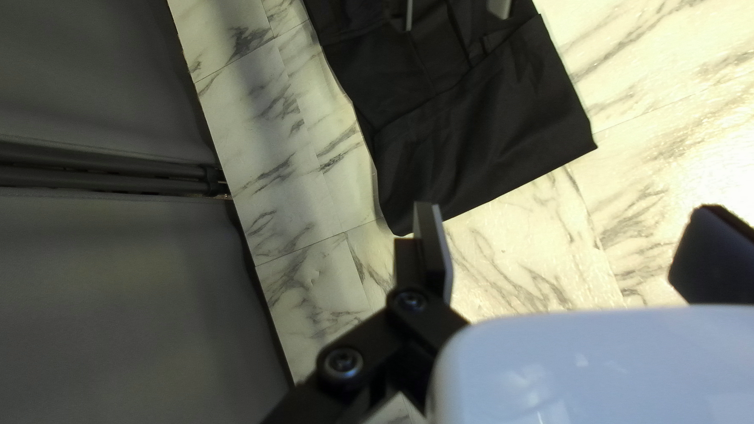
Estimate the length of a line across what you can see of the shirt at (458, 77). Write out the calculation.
Physical size ≈ 26.0 cm
Edges: (356, 116), (552, 42)
Size in pixels = √((552 − 356)² + (116 − 42)²) = 210 px
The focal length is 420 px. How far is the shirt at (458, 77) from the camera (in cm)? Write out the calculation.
Depth = focal length × physical size / size in pixels = 420 × 26.0 / 210 = 52.0 cm
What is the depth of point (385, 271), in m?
0.591
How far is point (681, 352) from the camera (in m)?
0.069
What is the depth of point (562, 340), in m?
0.072
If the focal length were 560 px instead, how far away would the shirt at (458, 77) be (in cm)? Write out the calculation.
Depth = focal length × physical size / size in pixels = 560 × 26.0 / 210 = 69.3 cm
